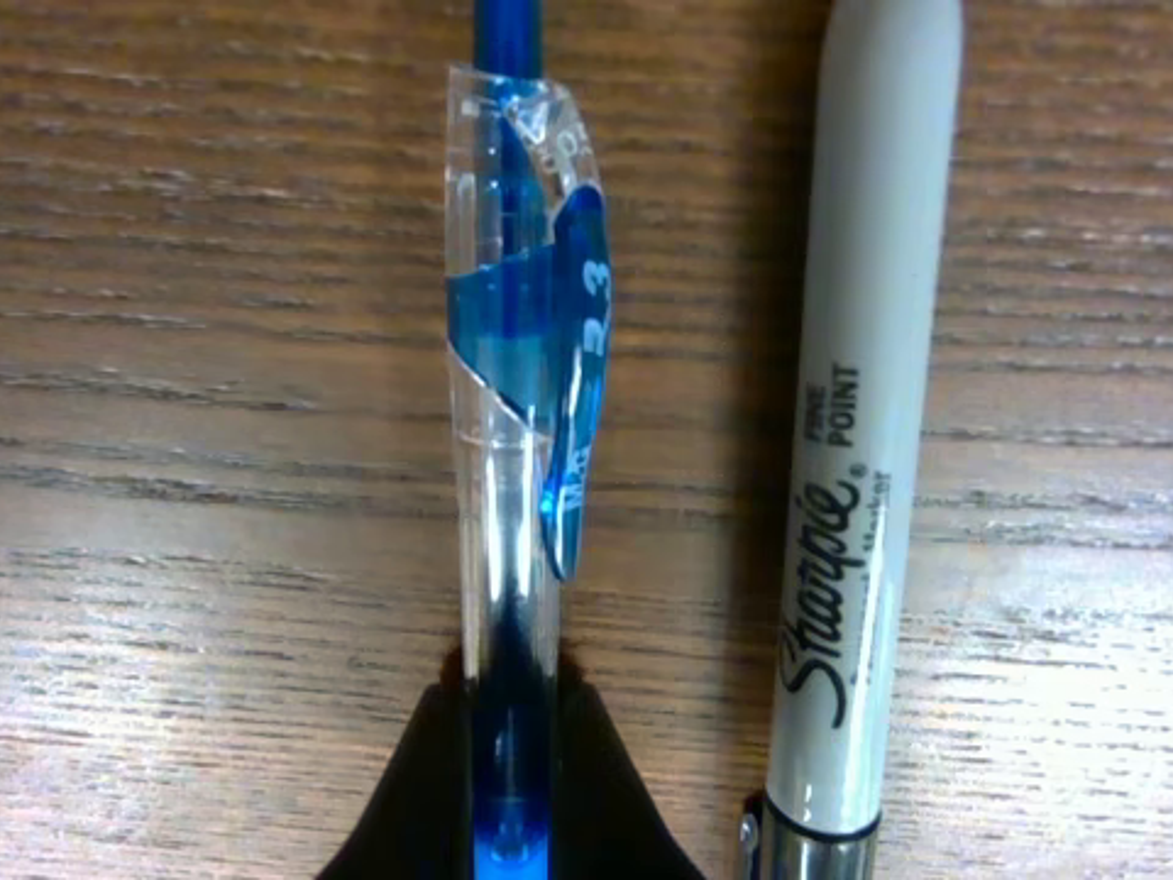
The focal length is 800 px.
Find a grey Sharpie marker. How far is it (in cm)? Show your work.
Position in the image: (866, 419)
Edges: (795, 434), (919, 447)
Apparent size = sqrt((919 - 795)^2 + (447 - 434)^2) = 125 px
Physical size: about 1.1 cm
Distance = focal length * physical size / apparent size = 800 * 1.1 / 125 = 7.0 cm
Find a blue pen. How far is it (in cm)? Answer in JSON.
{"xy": [524, 367], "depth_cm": 7.7}
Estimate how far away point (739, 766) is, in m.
0.099
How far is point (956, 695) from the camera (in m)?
0.094
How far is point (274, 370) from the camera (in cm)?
8.4
